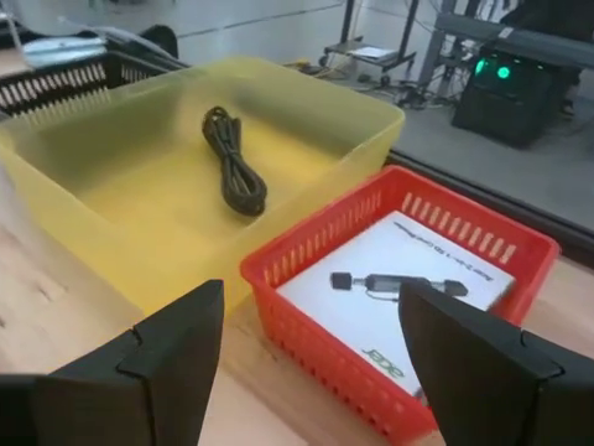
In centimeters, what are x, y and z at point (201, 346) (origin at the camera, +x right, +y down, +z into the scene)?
(-2.0, 2.6, 8.3)

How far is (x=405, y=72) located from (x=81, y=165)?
10.886 ft

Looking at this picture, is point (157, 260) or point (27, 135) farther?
point (27, 135)

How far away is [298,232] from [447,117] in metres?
2.833

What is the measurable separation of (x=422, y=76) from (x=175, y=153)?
3.060 m

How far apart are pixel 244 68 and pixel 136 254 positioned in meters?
0.279

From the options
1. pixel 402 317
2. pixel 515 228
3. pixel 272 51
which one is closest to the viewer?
pixel 402 317

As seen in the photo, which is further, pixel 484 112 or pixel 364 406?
pixel 484 112

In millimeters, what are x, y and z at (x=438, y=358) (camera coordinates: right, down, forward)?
(30, 29, 88)

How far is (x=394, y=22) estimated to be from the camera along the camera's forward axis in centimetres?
363.0

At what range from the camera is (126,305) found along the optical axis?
236 mm

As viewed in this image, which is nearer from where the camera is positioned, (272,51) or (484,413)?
(484,413)

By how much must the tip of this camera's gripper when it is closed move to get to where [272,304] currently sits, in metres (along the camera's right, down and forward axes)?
(-0.016, 0.019, 0.078)

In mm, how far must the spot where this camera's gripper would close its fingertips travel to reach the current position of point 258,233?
102

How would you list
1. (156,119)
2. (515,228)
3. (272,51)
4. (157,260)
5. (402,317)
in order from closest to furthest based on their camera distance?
(402,317), (157,260), (515,228), (156,119), (272,51)

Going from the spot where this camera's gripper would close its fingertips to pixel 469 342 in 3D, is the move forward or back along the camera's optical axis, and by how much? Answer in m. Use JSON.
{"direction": "back", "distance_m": 0.033}

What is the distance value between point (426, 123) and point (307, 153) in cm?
248.6

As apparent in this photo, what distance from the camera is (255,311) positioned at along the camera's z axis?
0.243 meters

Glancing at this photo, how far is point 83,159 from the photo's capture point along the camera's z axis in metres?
0.304

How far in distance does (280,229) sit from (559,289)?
0.214 m

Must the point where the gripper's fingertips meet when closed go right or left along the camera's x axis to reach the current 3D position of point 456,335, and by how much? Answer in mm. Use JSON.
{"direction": "right", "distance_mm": 27}

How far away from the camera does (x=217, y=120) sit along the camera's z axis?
1.215 ft

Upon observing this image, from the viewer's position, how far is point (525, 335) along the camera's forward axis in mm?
76

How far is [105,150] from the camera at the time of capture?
0.319 m

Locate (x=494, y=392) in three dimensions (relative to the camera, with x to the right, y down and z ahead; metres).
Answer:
(0.034, 0.029, 0.070)

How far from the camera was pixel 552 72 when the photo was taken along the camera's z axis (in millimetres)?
2304

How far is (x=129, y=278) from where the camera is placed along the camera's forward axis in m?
0.214
